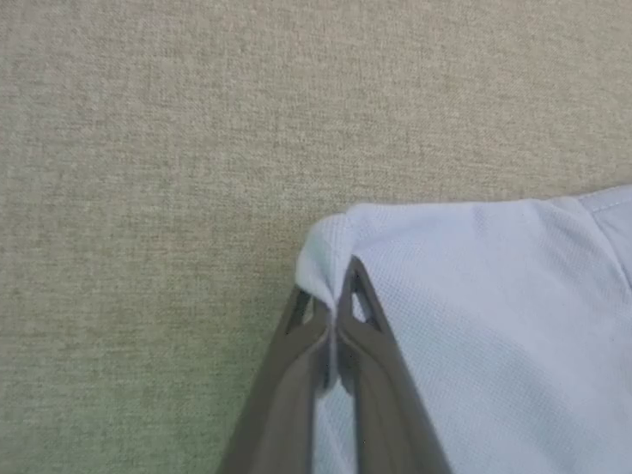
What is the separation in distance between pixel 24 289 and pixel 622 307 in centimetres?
19.5

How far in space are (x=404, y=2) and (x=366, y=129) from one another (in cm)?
5.9

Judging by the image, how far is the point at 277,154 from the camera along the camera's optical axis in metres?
0.137

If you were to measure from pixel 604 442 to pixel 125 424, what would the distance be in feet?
0.481

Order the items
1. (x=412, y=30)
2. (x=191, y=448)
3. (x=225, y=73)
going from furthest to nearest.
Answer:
(x=412, y=30), (x=225, y=73), (x=191, y=448)

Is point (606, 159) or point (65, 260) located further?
point (606, 159)

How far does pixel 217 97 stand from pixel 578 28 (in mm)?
167

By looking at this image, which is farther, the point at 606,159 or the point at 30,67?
the point at 606,159

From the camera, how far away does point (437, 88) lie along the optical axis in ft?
0.520

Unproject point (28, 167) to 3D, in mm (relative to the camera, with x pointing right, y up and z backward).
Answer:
(-82, 20, -119)

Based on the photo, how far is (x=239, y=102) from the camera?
0.138 meters

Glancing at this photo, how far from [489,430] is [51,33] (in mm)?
184

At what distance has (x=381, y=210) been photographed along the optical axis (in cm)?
13.9

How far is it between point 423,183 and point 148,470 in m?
0.121

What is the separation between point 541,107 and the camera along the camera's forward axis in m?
0.171

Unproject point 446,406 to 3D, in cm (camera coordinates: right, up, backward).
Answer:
(4.0, -5.2, -13.0)

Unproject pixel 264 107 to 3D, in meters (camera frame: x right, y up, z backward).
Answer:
(-0.017, 0.043, -0.140)

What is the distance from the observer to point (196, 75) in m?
0.136

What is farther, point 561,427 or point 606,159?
point 606,159

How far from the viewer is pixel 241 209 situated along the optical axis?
0.429ft

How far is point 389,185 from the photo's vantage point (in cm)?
14.4

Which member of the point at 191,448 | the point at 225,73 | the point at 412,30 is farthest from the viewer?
the point at 412,30

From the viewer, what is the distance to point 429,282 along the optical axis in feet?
0.449
